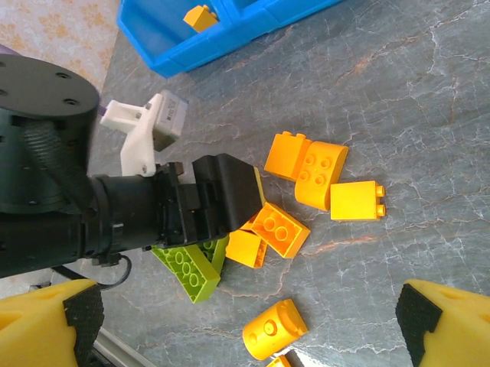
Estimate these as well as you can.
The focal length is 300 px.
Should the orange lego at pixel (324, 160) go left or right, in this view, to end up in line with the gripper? Left.
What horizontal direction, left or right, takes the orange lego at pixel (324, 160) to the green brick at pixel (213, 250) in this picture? Left.
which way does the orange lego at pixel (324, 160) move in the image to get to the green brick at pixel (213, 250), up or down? Down.
